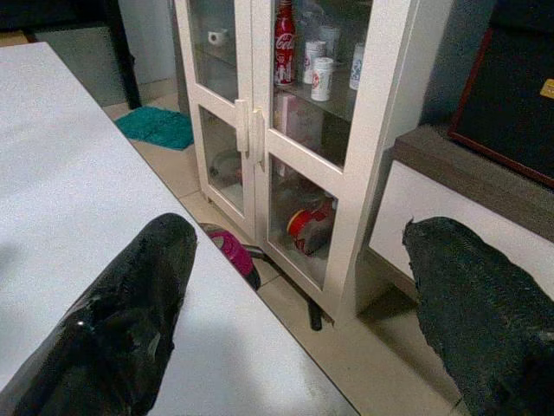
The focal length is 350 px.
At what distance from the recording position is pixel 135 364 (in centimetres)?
6.7

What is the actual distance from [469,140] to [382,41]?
190mm

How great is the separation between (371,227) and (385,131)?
0.714 feet

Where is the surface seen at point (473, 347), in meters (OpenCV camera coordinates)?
(0.040, 0.029, 0.071)

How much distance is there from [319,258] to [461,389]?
33.21 inches

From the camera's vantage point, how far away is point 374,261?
70.1cm

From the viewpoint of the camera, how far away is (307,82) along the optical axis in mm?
754

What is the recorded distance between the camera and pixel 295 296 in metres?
1.004

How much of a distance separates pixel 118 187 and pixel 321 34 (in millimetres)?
521

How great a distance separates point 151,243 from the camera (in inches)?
3.12

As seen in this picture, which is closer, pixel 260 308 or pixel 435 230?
pixel 435 230

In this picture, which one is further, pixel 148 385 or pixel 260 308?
pixel 260 308

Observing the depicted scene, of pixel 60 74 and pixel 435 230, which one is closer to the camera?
pixel 435 230

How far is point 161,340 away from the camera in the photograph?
0.075m

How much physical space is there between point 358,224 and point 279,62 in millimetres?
372

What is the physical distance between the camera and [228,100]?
95.2cm

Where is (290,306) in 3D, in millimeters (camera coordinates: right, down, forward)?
(40, 284, 982)

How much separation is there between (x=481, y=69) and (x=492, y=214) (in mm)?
193

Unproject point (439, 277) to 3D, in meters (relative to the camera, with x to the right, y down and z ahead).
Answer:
(0.039, 0.017, 0.083)

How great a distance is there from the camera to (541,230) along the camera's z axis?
436 mm

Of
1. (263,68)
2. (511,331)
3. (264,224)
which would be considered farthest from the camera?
(264,224)

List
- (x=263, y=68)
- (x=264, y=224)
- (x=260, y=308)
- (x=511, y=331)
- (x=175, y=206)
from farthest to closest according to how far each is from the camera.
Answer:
(x=264, y=224)
(x=263, y=68)
(x=175, y=206)
(x=260, y=308)
(x=511, y=331)

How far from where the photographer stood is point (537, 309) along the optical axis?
0.198 feet
